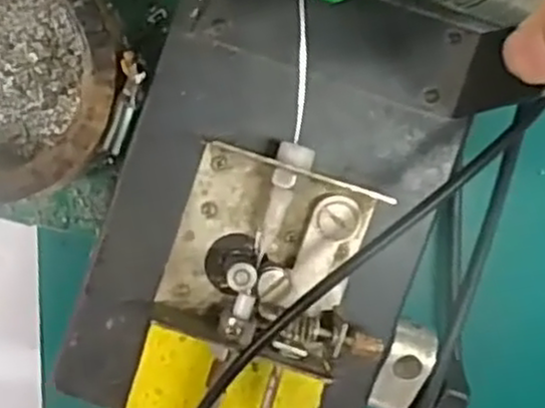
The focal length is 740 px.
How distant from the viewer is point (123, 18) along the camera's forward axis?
0.314 metres

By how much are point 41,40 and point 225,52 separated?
0.090m

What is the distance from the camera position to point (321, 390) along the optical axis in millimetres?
275

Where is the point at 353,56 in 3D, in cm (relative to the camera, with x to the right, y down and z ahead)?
(2.7, -5.2, 26.6)

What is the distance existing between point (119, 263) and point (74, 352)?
37 mm

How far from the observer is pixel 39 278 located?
33.0 centimetres

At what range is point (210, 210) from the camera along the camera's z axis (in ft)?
0.869

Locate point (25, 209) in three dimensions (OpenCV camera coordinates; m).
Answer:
(-0.113, 0.003, 0.324)

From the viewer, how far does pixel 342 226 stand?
0.264 meters

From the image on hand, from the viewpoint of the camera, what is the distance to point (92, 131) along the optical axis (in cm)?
26.5

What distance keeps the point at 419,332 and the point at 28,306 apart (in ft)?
0.553

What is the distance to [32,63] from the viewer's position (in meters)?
0.291

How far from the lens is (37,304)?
33.1 cm

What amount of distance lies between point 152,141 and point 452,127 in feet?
0.345

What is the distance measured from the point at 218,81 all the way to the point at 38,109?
9.1 cm

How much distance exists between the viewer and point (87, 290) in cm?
26.3

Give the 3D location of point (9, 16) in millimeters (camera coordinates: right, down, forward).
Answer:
(-114, -81, 303)
